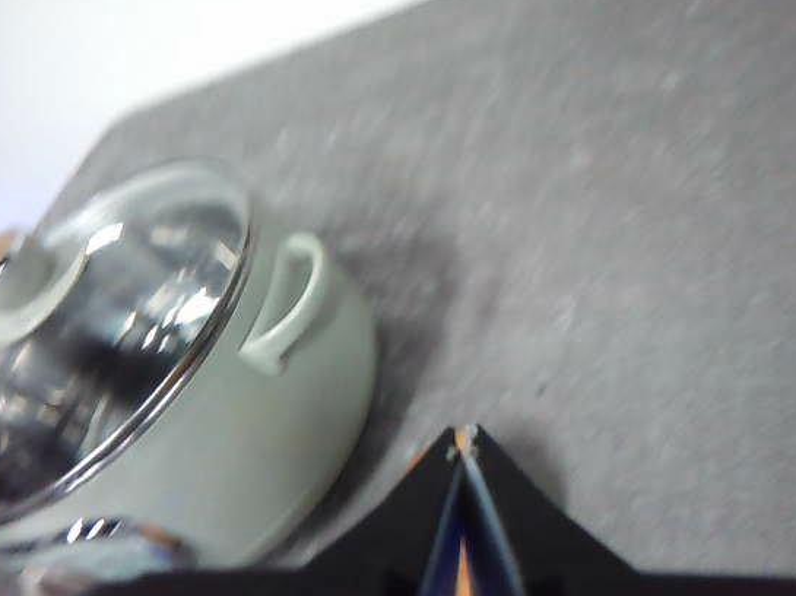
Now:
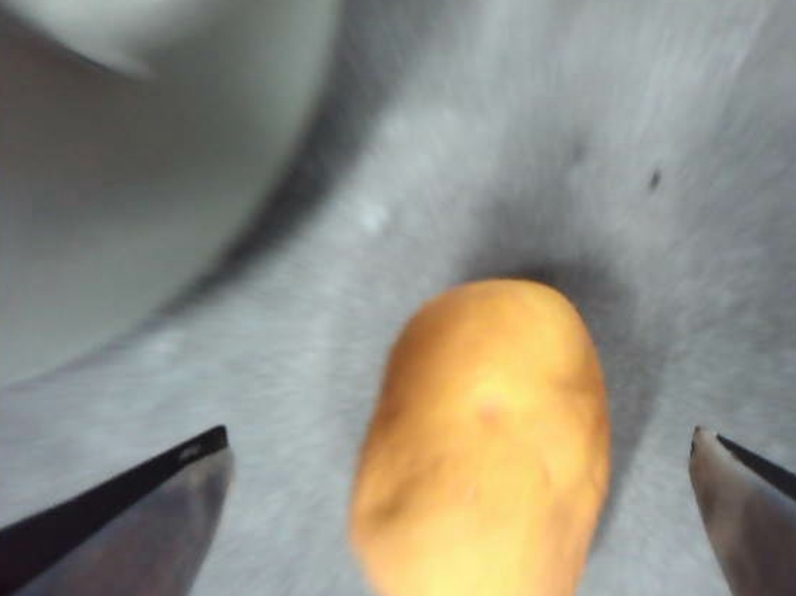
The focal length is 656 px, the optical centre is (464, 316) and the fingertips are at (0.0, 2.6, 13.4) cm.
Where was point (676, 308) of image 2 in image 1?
[566, 445]
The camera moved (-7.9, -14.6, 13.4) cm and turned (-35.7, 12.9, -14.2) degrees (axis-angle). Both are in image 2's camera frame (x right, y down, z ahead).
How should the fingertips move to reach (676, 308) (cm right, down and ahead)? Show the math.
Match in image 1: (566, 445)
Lens distortion: small
With the camera's turn undone = (566, 445) rotated by (35.7, -12.9, 14.2) degrees = (434, 23)
Shift in y = 23 - 308 = -285 px
Pixels from centre = 23 - 316 = -293 px
Depth = (focal length · move down - pixels from centre · move ahead) / shift = (656 · (-14.6) - (-293) · 13.4) / (-285) = (-9577.6 - (-3926.2)) / (-285) = -5651.4 / (-285) = 19.8 cm
Right of the camera = (x - centre x) · depth / focal length = (676 - 464) · 19.8 / 656 = 6.4 cm
Down from the camera = (y - centre y) · depth / focal length = (308 - 316) · 19.8 / 656 = -0.2 cm
From the fingertips = (right, down, depth) - fingertips = (6.4, -0.2, 19.8) - (0.0, 2.6, 13.4) = (6.4, -2.8, 6.4) cm
Would the fingertips close on that exact spot? no
